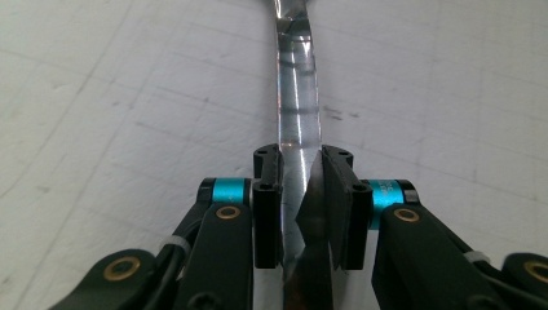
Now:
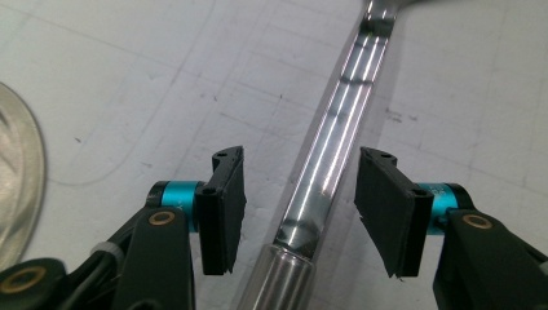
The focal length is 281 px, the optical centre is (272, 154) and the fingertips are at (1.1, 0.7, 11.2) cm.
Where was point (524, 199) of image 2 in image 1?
[476, 195]
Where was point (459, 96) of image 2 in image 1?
[401, 89]
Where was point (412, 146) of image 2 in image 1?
[356, 145]
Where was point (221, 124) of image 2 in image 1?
[137, 135]
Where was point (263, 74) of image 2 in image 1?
[186, 76]
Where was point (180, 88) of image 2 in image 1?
[89, 97]
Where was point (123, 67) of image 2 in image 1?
[20, 76]
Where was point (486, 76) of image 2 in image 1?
[427, 68]
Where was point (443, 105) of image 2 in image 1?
[385, 99]
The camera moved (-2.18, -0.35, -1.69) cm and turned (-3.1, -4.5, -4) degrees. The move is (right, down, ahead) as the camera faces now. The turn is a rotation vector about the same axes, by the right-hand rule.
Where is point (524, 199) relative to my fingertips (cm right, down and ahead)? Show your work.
Match in image 1: (476, 195)
Lens distortion: small
With the camera's turn undone = (476, 195) rotated by (3.1, 4.5, 4) degrees = (507, 197)
Shift in x = 507 - 524 = -17 px
Pixels from centre = 507 - 272 = 235 px
Depth = (focal length * move right - pixels from centre * move ahead) / shift = (281 * (-2.18) - 235 * (-1.69)) / (-17) = (-612.58 - (-397.15)) / (-17) = -215.43 / (-17) = 12.7 cm
Right of the camera = (x - centre x) * depth / focal length = (524 - 272) * 12.7 / 281 = 11.4 cm
Down from the camera = (y - centre y) * depth / focal length = (199 - 154) * 12.7 / 281 = 2.0 cm
From the fingertips = (right, down, depth) - fingertips = (11.4, 2.0, 12.7) - (1.1, 0.7, 11.2) = (10.3, 1.3, 1.5) cm
Between the fingers? no
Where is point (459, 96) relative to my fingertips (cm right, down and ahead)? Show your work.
Match in image 1: (401, 89)
Lens distortion: small
With the camera's turn undone = (401, 89) rotated by (3.1, 4.5, 4) degrees = (436, 80)
Shift in x = 436 - 459 = -23 px
Pixels from centre = 436 - 272 = 164 px
Depth = (focal length * move right - pixels from centre * move ahead) / shift = (281 * (-2.18) - 164 * (-1.69)) / (-23) = (-612.58 - (-277.16)) / (-23) = -335.42 / (-23) = 14.6 cm
Right of the camera = (x - centre x) * depth / focal length = (459 - 272) * 14.6 / 281 = 9.7 cm
Down from the camera = (y - centre y) * depth / focal length = (96 - 154) * 14.6 / 281 = -3.0 cm
From the fingertips = (right, down, depth) - fingertips = (9.7, -3.0, 14.6) - (1.1, 0.7, 11.2) = (8.6, -3.7, 3.4) cm
Between the fingers? no
